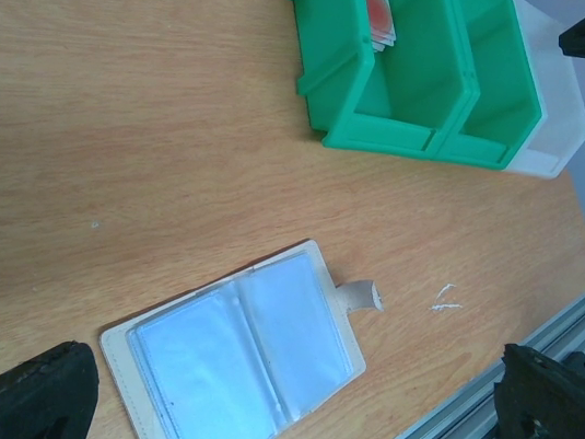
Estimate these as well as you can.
How far do you reckon the surface at (521,168) is from the surface at (185,168)?
A) 168.3 cm
B) 37.0 cm
C) 78.9 cm
B
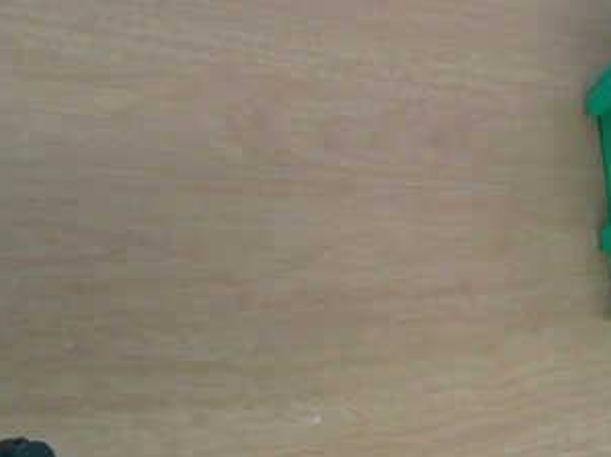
How far do you reckon the surface at (204,70) is from the surface at (357,451)?
A) 9.7 cm
B) 18.7 cm
C) 5.0 cm
D) 36.2 cm
B
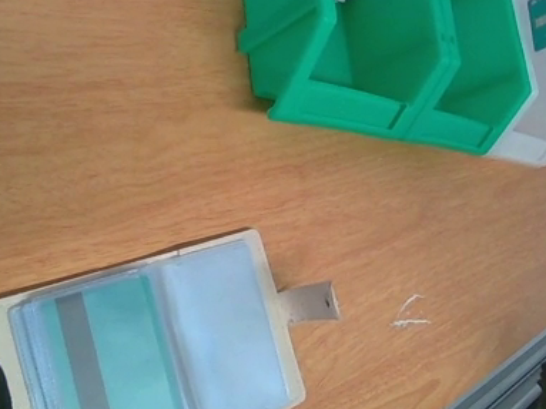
How far do you reckon the surface at (241,161) is from the surface at (81,153)?
A) 6.1 cm
B) 3.7 cm
C) 9.9 cm
C
